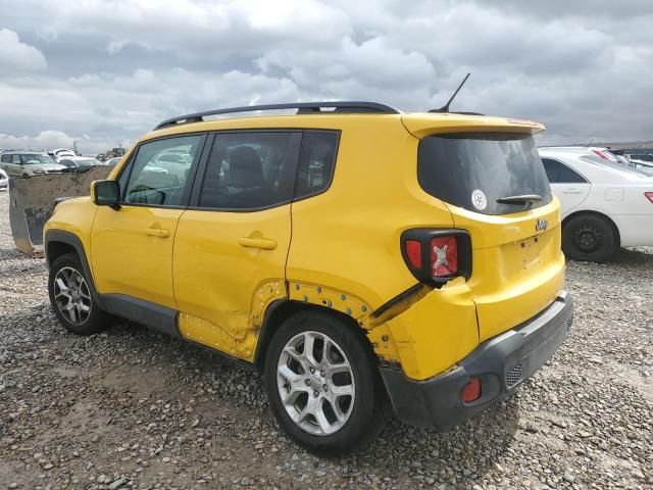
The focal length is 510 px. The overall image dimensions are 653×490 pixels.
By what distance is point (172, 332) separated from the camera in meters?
3.43

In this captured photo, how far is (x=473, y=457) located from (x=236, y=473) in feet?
4.23

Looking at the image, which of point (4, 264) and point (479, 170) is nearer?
point (479, 170)

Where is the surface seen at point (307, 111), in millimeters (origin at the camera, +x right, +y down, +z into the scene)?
(-107, -754, 2871)

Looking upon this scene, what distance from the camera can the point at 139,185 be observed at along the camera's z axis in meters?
3.79

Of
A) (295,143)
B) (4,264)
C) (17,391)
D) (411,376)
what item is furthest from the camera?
(4,264)

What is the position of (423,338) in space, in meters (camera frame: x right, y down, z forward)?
(0.43, 0.42, 2.25)

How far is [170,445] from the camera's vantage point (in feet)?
9.48

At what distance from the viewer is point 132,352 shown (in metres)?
4.07

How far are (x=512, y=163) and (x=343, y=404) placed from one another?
1.61 meters

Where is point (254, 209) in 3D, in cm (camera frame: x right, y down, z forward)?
(-41, -20, 288)

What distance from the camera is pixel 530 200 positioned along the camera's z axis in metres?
2.75

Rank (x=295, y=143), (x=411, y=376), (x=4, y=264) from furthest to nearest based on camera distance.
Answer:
(x=4, y=264), (x=295, y=143), (x=411, y=376)

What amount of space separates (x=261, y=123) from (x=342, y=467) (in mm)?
1991

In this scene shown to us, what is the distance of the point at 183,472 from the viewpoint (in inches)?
105

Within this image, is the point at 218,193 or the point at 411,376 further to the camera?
the point at 218,193

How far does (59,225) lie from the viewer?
4.40 meters

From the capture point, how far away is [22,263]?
24.6ft

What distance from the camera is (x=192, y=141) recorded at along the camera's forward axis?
345 cm

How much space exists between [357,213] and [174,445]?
1.70 metres

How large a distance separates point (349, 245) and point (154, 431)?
1694 millimetres

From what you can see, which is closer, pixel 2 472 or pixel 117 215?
pixel 2 472

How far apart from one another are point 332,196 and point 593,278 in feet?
17.4
